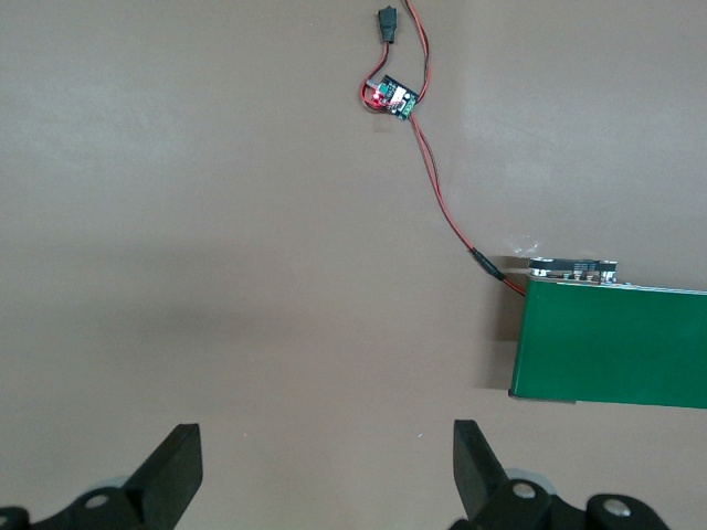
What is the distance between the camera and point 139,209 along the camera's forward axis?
21.64 inches

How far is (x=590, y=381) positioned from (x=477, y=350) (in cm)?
14.1

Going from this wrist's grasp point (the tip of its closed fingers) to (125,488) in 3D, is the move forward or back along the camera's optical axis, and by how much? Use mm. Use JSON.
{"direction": "back", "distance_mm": 50}

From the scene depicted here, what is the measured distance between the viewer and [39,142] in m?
0.533

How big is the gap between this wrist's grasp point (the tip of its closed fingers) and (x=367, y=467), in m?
0.513

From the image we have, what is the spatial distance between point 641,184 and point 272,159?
478 millimetres

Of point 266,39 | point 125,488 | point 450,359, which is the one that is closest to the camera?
point 125,488

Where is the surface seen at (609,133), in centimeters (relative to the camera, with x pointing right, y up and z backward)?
(32.1, 17.4, -53.9)

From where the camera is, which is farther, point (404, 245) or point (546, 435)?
point (546, 435)

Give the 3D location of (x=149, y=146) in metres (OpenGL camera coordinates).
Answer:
(-0.261, 0.156, -0.535)

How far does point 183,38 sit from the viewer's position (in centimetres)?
51.2

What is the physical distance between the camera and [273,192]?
21.58 inches

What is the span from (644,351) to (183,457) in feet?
1.842

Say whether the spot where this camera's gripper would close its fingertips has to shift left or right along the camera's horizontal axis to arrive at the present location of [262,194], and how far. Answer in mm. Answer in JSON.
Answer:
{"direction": "left", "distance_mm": 111}

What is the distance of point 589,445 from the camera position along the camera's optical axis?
0.620 meters

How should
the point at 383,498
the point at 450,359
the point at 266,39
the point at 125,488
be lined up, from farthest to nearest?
the point at 383,498, the point at 450,359, the point at 266,39, the point at 125,488

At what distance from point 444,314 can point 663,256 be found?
0.303 m

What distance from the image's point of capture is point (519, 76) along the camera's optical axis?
0.526 metres

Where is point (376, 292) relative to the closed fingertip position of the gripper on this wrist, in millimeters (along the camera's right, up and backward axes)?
(36, 33, -410)

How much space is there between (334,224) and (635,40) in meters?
0.434

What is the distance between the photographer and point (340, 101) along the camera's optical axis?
0.529 m

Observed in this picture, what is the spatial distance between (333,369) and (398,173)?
27.8 centimetres

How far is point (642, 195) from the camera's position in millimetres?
554

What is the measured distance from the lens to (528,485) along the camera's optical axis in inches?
4.12

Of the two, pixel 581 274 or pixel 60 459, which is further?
pixel 60 459

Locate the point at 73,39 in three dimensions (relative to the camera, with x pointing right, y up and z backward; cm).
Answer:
(-34.1, 27.8, -51.1)

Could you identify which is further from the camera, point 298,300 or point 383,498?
point 383,498
